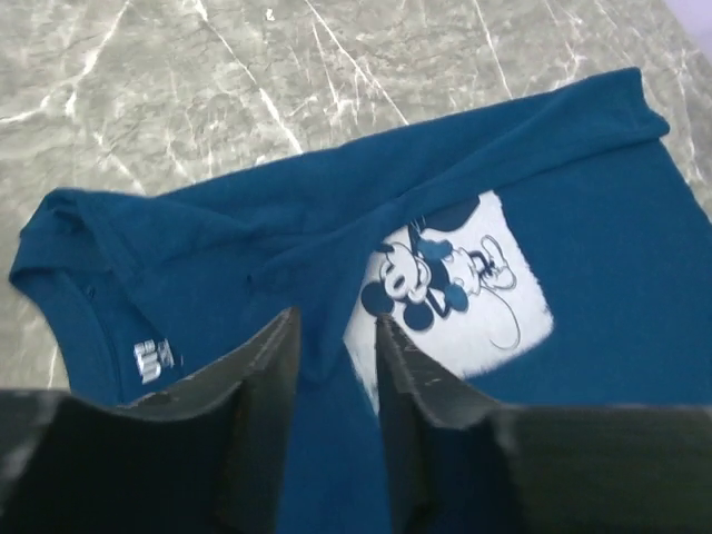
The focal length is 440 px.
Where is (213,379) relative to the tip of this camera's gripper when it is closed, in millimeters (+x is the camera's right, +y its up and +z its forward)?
(-22, -4, -62)

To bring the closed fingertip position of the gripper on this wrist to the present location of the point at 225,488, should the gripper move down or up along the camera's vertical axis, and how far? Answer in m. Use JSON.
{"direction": "down", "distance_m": 0.020}

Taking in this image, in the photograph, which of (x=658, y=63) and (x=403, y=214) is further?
(x=658, y=63)

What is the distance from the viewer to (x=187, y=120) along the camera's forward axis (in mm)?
333

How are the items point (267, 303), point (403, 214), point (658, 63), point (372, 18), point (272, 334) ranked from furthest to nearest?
1. point (658, 63)
2. point (372, 18)
3. point (403, 214)
4. point (267, 303)
5. point (272, 334)

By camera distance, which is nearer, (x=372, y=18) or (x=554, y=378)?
(x=554, y=378)

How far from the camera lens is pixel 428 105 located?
0.413 m

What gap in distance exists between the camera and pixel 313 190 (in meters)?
0.332

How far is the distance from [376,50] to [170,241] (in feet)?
0.898

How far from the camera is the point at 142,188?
304mm

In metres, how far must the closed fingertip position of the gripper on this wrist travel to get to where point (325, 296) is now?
0.162

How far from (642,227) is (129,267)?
47.2 centimetres

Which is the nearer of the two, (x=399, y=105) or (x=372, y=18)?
(x=399, y=105)

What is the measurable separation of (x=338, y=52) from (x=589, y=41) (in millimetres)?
343

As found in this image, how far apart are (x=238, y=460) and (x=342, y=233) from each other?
0.257m

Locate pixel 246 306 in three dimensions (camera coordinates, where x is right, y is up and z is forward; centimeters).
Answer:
(-7.2, -2.5, 29.2)

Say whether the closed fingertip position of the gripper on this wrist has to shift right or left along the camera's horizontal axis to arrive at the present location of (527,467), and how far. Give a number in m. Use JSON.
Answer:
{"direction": "right", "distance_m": 0.019}

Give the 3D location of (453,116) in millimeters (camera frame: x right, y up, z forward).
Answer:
(92, 143, 405)

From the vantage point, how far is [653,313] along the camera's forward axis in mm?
406

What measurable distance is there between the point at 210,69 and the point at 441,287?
0.848ft

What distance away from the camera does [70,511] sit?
4.0cm

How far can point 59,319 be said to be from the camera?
0.257m

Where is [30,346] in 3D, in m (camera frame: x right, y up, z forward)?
(-0.189, -0.045, 0.251)

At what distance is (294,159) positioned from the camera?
337 mm

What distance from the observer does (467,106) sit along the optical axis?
0.430 m

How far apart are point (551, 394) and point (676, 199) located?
0.297 meters

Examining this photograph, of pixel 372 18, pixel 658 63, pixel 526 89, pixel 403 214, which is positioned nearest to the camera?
pixel 403 214
